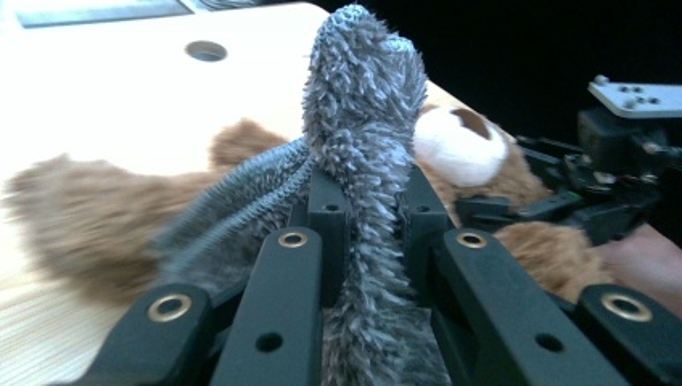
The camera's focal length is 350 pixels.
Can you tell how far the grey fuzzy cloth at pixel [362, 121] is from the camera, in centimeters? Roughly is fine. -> 10 centimeters
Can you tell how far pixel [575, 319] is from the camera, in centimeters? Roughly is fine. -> 6 centimeters
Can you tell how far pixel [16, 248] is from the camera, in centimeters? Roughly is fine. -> 21 centimeters
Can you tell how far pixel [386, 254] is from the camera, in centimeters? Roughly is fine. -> 9 centimeters
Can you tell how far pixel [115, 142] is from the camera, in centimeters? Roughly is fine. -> 28 centimeters
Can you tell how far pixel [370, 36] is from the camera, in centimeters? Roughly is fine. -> 10 centimeters
